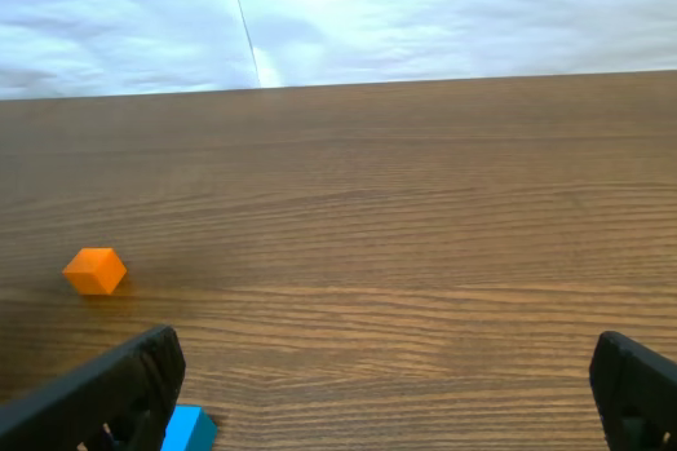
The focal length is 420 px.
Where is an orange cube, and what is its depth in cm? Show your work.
Pixel: (96, 270)
Edge pixels: (79, 251), (113, 291)
Apparent size = √((113 - 79)² + (291 - 251)²) = 52 px
Actual size ≈ 4.2 cm
Distance = focal length × actual size / apparent size = 420 × 4.2 / 52 = 33.9 cm
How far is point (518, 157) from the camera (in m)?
0.442
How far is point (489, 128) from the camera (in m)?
0.492
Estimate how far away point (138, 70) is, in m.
0.627
